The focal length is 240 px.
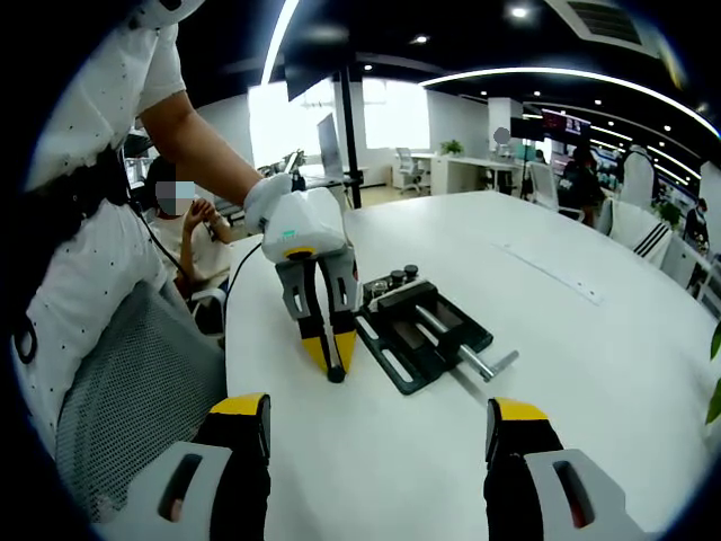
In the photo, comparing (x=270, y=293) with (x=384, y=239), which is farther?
(x=384, y=239)

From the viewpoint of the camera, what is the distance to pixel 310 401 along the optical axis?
227mm

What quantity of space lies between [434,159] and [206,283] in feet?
12.154

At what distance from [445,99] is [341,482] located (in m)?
5.958

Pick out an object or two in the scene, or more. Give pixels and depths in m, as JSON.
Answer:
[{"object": "black vise", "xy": [423, 327], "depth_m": 0.274}]

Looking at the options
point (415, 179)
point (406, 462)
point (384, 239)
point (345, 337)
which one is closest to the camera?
point (406, 462)

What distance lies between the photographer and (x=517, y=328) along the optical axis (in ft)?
0.945

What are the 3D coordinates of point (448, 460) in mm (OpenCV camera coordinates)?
(69, 156, 163)

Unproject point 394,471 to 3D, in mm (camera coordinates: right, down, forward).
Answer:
(20, 161, 160)

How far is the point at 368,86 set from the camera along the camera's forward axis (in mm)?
3437

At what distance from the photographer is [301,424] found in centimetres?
20.4

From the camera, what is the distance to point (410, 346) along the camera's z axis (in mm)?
252

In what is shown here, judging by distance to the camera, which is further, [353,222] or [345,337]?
[353,222]

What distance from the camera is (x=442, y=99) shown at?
392.7 cm

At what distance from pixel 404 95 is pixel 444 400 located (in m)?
5.344

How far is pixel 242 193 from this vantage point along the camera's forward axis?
0.934ft

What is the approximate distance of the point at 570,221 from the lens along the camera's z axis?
2.272 ft

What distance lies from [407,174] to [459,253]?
393.1 cm
